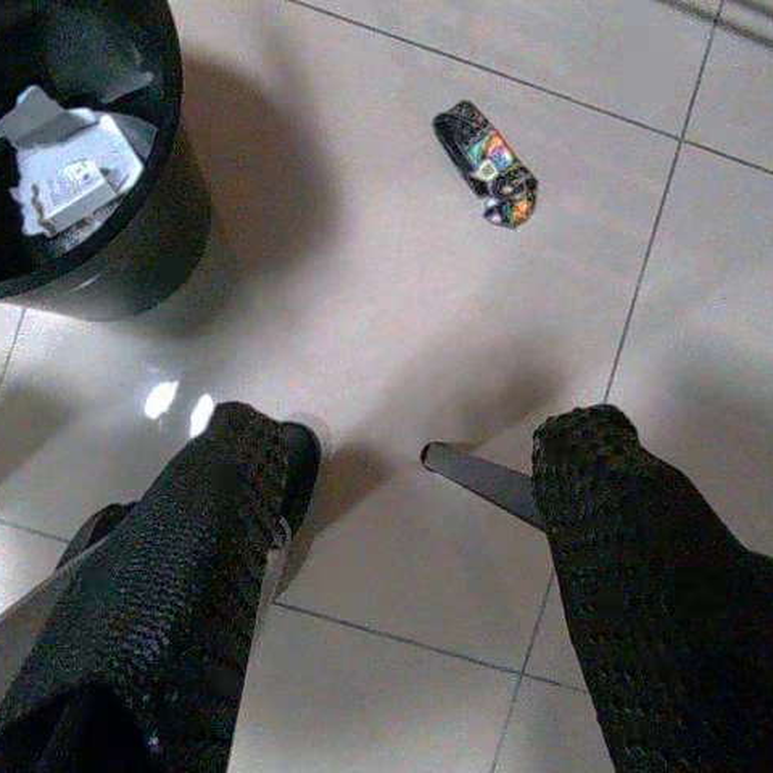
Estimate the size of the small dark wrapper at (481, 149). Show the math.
True span ≈ 12.7 cm
Edge pixels: (455, 105), (524, 221)
Span in pixels = sqrt((524 - 455)^2 + (221 - 105)^2) = 135 px
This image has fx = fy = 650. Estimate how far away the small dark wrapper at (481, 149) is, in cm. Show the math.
Distance from the camera = focal length * true span / span in pixels = 650 * 12.7 / 135 = 61.1 cm
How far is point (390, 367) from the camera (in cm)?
60.7
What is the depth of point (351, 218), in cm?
60.7
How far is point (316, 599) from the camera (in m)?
0.59
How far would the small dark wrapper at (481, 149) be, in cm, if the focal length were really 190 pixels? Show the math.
Distance from the camera = focal length * true span / span in pixels = 190 * 12.7 / 135 = 17.9 cm
